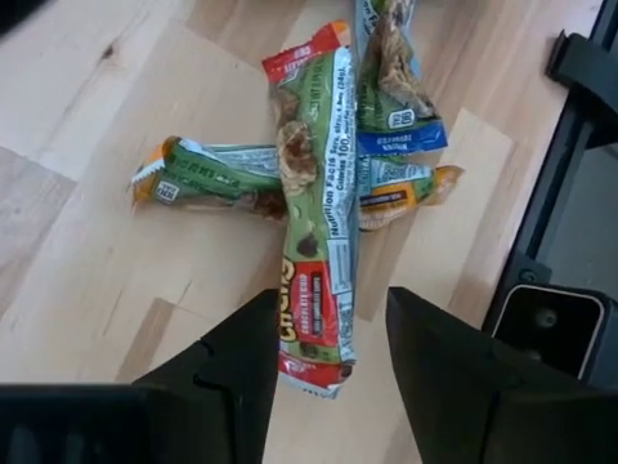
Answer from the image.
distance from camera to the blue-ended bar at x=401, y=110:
17 cm
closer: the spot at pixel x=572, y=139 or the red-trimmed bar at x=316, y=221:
the red-trimmed bar at x=316, y=221
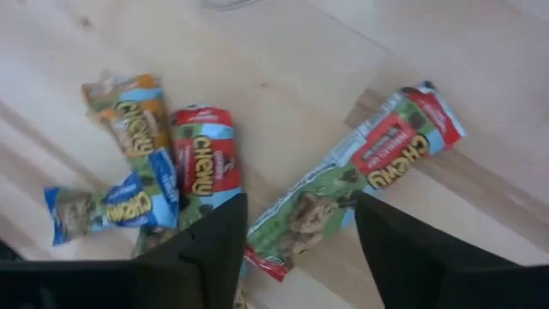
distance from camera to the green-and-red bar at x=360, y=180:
14 cm
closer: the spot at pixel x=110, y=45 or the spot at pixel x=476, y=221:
the spot at pixel x=476, y=221
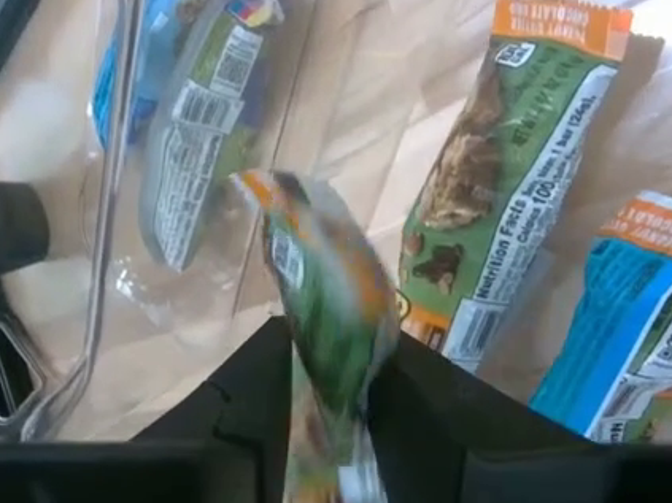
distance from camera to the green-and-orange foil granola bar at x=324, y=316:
9 cm
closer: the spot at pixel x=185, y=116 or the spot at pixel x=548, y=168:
the spot at pixel x=548, y=168
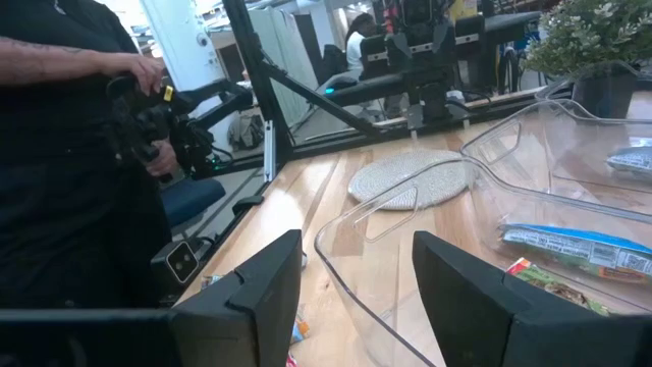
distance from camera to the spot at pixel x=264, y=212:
59 cm
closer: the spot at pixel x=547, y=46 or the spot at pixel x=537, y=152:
the spot at pixel x=537, y=152
